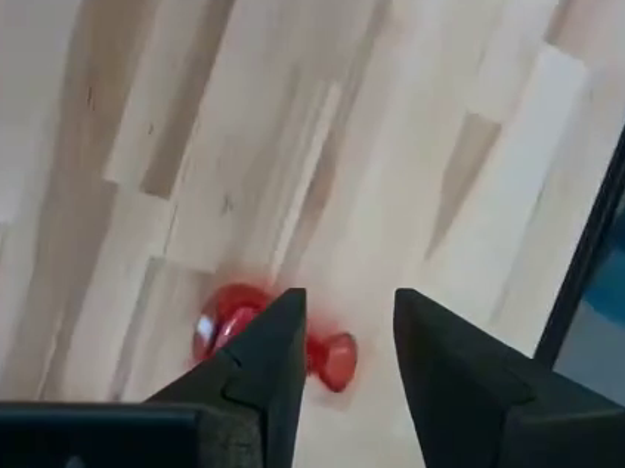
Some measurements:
Q: Need depth of the spot at pixel (410, 421) from the camera. Use metres.
A: 0.390 metres
Q: depth of the spot at pixel (511, 114)
Use metres.
A: 0.363 metres
Q: How far from the camera would you say the spot at pixel (319, 62) is, in metres?
A: 0.329 metres
Q: Compute the depth of the spot at pixel (557, 68) in camera coordinates. Use metres.
A: 0.364 metres
